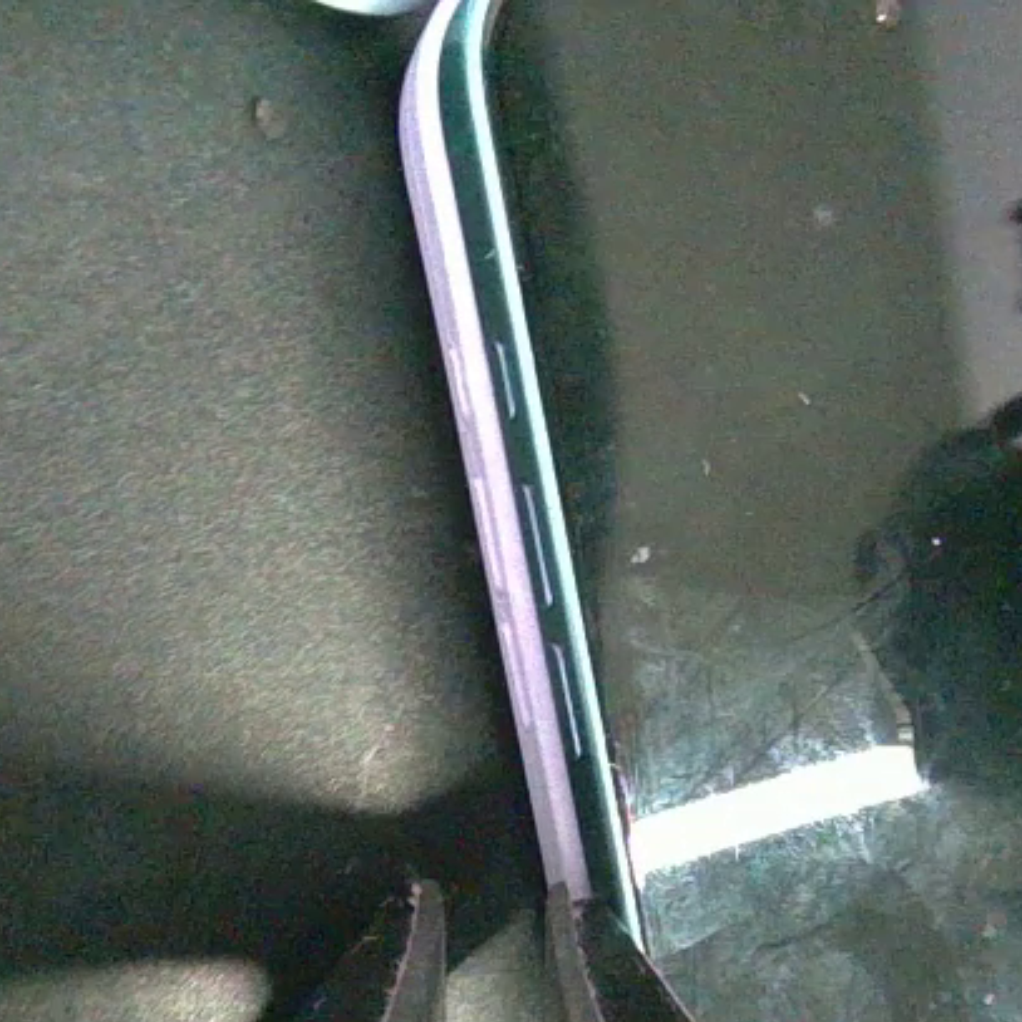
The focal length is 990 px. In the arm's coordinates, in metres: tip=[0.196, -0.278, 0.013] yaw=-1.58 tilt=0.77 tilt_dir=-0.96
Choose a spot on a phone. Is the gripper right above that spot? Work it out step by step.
Phone: pixel (839, 503)
Spot straight below the gripper: (456, 933)
Error right in the image: about 0.049 m
Error up in the image: about 0.045 m
Image right, in the arm's axes = (cos(yaw), sin(yaw)) = (cos(-1.58), sin(-1.58)) = (-0.009, -1.000)
Image up, in the arm's axes = (-sin(yaw), cos(yaw)) = (1.000, -0.009)
Move = error right * image right + error up * image up = 0.049 * (-0.009, -1.000) + 0.045 * (1.000, -0.009) = (0.045, -0.049) m
Target = tip + move = (0.196, -0.278) + (0.045, -0.049) = (0.241, -0.327) m
Distance to move = sqrt(0.045^2 + (-0.049)^2) = 0.067 m
Lined up (within 0.02 m)? 0.067 >= 0.02, so no
